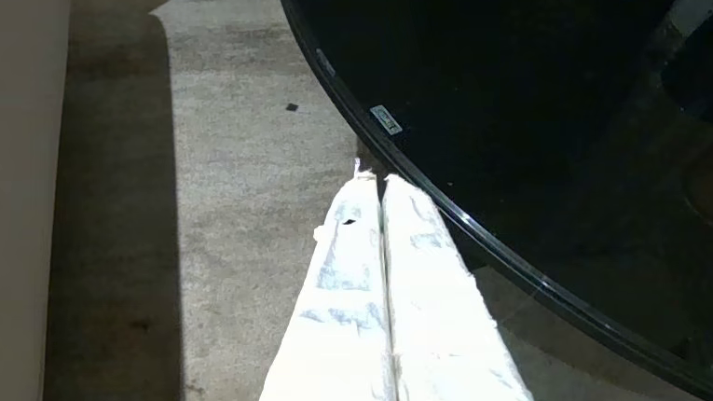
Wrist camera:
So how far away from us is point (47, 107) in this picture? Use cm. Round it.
61

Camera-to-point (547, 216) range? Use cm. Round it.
37

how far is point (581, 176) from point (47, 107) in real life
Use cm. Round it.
52

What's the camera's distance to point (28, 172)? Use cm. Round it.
53

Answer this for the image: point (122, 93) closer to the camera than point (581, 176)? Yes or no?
No.

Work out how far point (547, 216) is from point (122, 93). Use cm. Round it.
78

